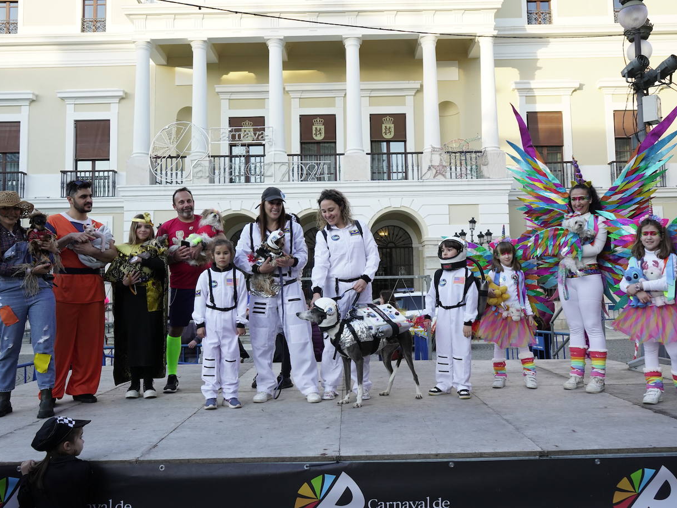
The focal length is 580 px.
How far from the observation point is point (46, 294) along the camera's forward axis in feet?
16.8

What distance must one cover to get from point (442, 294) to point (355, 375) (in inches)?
47.9

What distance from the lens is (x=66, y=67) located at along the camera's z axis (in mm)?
23150

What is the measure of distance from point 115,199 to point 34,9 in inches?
339

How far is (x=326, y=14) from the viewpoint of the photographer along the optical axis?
20.5 m

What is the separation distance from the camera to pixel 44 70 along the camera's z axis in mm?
23155

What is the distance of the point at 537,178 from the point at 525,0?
776 inches

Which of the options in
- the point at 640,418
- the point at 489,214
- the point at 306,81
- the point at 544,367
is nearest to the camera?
the point at 640,418

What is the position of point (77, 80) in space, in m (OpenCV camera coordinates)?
(-10.32, -6.87, 23.15)

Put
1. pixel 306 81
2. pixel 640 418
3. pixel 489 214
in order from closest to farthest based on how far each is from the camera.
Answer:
pixel 640 418 → pixel 489 214 → pixel 306 81

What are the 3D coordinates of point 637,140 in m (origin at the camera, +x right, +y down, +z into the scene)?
(4.04, -1.54, 7.86)

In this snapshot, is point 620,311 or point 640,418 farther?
point 620,311

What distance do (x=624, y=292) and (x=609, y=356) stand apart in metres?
7.76

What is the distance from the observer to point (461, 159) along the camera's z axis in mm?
20416

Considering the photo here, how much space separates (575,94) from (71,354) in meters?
22.2

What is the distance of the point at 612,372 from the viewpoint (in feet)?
23.3

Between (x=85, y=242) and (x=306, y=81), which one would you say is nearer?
(x=85, y=242)

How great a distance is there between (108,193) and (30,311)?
19.0 metres

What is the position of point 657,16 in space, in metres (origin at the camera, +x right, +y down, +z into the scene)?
(12.39, -9.20, 22.61)

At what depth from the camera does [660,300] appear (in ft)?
16.8

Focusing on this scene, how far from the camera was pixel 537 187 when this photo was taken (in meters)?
6.40

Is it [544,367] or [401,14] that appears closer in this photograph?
[544,367]

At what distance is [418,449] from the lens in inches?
144
